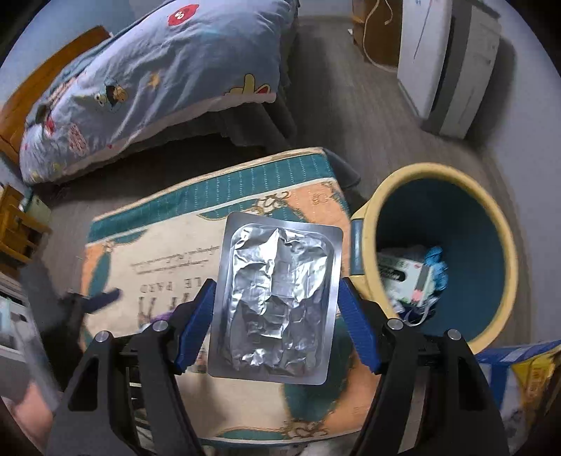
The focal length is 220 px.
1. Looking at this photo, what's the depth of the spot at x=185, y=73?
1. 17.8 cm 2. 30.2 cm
2.
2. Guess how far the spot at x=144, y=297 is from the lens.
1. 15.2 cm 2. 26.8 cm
2.
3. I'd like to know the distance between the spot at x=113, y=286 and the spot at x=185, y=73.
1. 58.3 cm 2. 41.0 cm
2.
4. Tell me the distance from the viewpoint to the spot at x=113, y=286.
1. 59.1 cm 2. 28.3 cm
2.
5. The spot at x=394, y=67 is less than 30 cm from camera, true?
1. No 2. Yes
1.
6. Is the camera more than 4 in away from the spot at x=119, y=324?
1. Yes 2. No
1.
